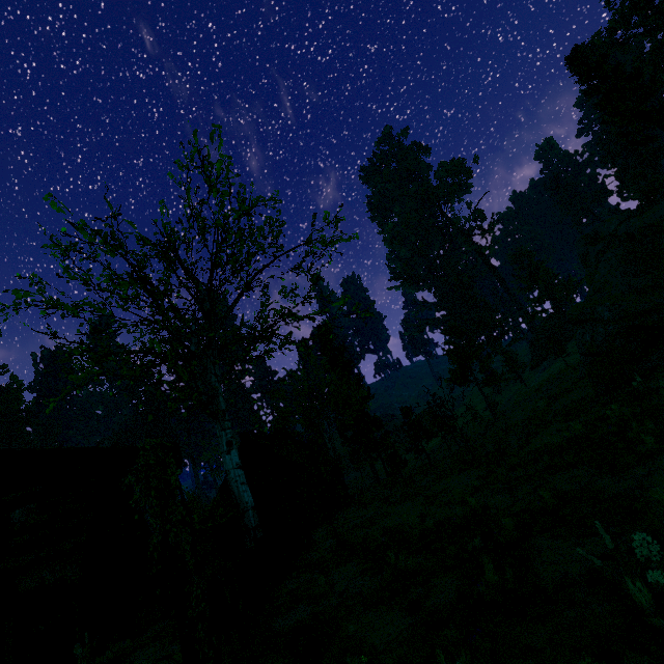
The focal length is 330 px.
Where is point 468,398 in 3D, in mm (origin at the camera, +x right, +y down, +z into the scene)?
(29562, 14500, 71938)

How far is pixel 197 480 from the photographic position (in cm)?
6519

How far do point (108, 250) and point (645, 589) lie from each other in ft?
48.8

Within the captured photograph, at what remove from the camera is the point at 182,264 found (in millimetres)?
15422

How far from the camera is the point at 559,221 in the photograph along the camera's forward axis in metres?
69.3

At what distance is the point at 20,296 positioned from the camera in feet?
31.6

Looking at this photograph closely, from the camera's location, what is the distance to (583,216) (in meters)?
65.4

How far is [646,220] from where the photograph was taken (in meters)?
25.1

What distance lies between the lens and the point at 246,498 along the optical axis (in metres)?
11.5

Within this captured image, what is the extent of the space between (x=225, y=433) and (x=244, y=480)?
1840 mm

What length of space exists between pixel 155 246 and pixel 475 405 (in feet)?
208

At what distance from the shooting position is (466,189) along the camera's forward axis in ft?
210

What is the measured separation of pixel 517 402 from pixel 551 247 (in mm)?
61706

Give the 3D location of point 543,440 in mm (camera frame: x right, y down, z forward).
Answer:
(9395, 4824, 14773)

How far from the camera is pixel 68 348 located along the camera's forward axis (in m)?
12.9

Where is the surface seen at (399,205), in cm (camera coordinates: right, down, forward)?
(1513, -2807, 7394)
